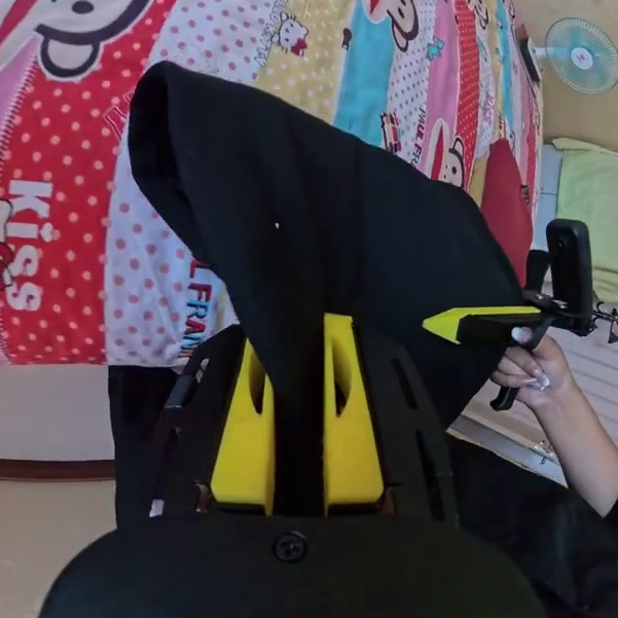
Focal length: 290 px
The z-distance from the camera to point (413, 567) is 4.0 centimetres.
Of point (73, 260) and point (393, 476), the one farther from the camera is point (73, 260).
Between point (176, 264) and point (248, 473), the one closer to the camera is point (248, 473).
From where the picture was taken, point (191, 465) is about 6.3 centimetres away.
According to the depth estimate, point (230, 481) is 6.0 centimetres from the camera.
